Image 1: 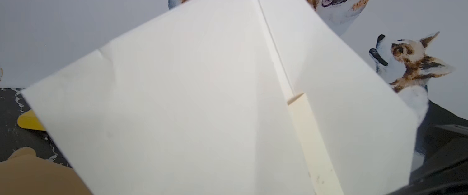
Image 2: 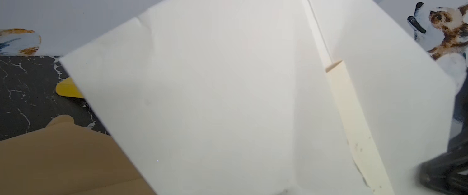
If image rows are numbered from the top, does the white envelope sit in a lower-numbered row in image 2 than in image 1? yes
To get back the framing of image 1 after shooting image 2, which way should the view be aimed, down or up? up
